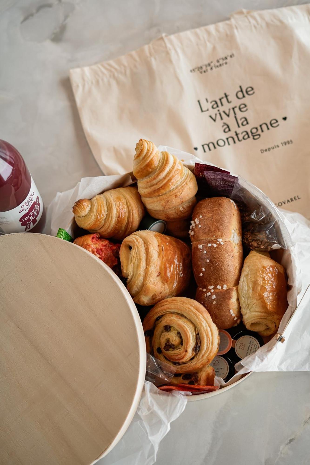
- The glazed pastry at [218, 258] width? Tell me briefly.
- Looks like 6.7 cm.
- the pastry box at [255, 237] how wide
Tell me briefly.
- I'd estimate 31.6 cm.
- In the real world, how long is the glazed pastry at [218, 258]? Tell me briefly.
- Roughly 17.6 cm.
